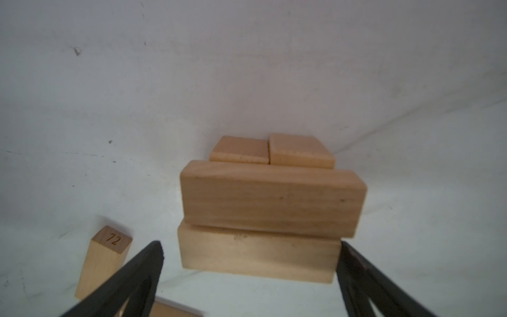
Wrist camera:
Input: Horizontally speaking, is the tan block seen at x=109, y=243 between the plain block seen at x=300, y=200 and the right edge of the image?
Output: no
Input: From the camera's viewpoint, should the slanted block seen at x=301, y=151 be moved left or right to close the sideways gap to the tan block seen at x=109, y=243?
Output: left
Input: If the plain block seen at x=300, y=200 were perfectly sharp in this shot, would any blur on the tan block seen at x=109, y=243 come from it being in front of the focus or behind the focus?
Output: behind the focus
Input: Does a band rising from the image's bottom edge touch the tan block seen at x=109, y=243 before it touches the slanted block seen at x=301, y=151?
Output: yes
